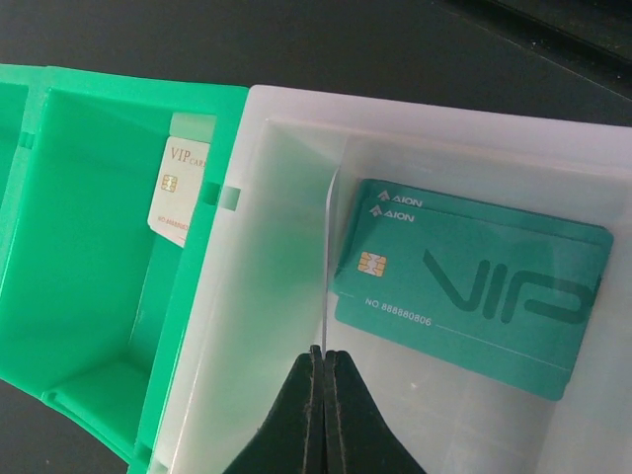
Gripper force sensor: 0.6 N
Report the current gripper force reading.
0.6 N
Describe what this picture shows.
A dark two-fingered gripper holds a thin card edge-on over a white bin containing green cards, next to a green bin with a pale card in it, on a dark surface.
How far off is the white VIP card at [178, 193] from the thin credit card at [325, 267]? Answer in a sentence.
The distance from the thin credit card at [325, 267] to the white VIP card at [178, 193] is 10.9 centimeters.
camera to the spot at pixel [565, 311] distance pls
Answer in a sentence.
Along the camera's viewing axis, the spot at pixel [565, 311] is 12.8 centimeters out.
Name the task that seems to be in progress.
sorting cards into bins
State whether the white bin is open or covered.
open
I need to know: is the spot at pixel [204, 218] over 20 centimeters from the camera?
No
If I'm looking through this camera, how far away is the thin credit card at [325, 267]? Answer in a sentence.
Looking through the camera, the thin credit card at [325, 267] is about 15.6 centimeters away.
